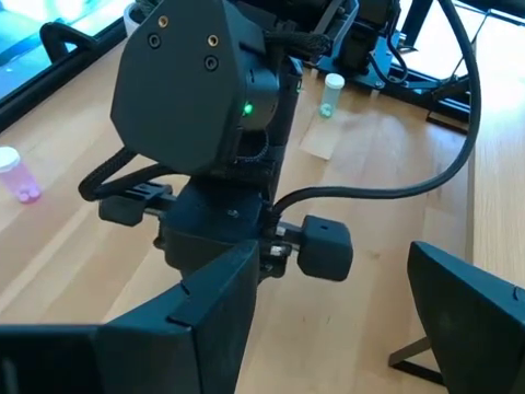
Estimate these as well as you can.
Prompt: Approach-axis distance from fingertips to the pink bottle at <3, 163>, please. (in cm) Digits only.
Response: 22.8

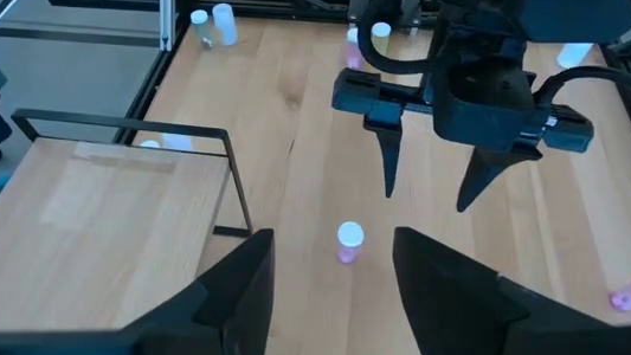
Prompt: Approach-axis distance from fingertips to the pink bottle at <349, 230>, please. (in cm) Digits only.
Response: 26.3

